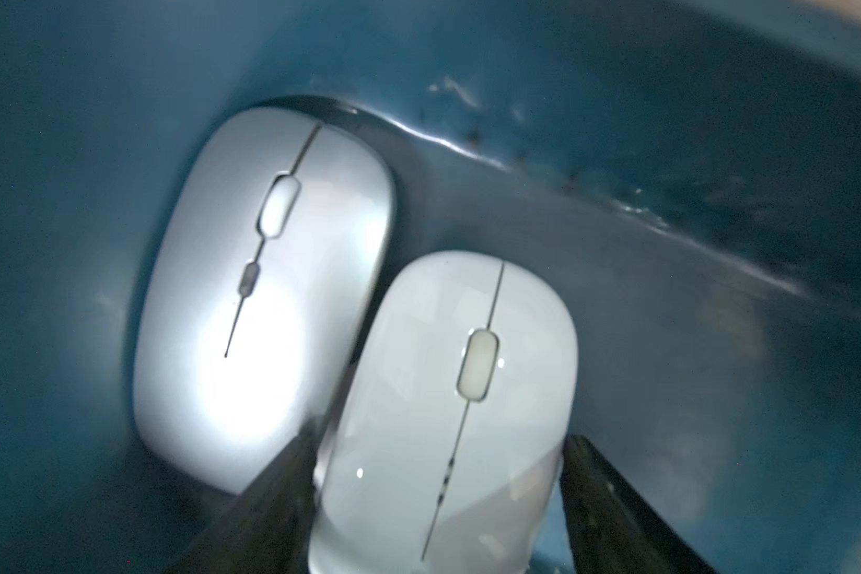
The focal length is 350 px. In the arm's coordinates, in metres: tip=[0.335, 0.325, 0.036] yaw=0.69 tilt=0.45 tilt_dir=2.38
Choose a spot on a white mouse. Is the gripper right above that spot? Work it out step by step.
White mouse: at (447, 409)
Going straight down, the gripper lands at: (440, 459)
Gap right in the image ~ 0.002 m
Gap up in the image ~ 0.018 m
Image right, in the arm's axes = (cos(yaw), sin(yaw)) = (cos(0.69), sin(0.69)) = (0.771, 0.637)
Image up, in the arm's axes = (-sin(yaw), cos(yaw)) = (-0.637, 0.771)
Move = gap right * image right + gap up * image up = 0.002 * (0.771, 0.637) + 0.018 * (-0.637, 0.771) = (-0.010, 0.015) m
New position = tip + move = (0.335, 0.325) + (-0.010, 0.015) = (0.325, 0.340) m
Length of the move = sqrt((-0.010)**2 + 0.015**2) = 0.018 m
Lined up (within 0.02 m)? 0.018 < 0.02, so yes
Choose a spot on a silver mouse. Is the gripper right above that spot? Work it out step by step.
Silver mouse: at (268, 284)
Going straight down, the gripper lands at: (440, 459)
Gap right in the image ~ -0.045 m
Gap up in the image ~ 0.043 m
Image right, in the arm's axes = (cos(yaw), sin(yaw)) = (cos(0.69), sin(0.69)) = (0.771, 0.637)
Image up, in the arm's axes = (-sin(yaw), cos(yaw)) = (-0.637, 0.771)
Move = gap right * image right + gap up * image up = -0.045 * (0.771, 0.637) + 0.043 * (-0.637, 0.771) = (-0.062, 0.004) m
New position = tip + move = (0.335, 0.325) + (-0.062, 0.004) = (0.273, 0.329) m
Length of the move = sqrt((-0.062)**2 + 0.004**2) = 0.062 m
Lined up (within 0.02 m)? 0.062 >= 0.02, so no
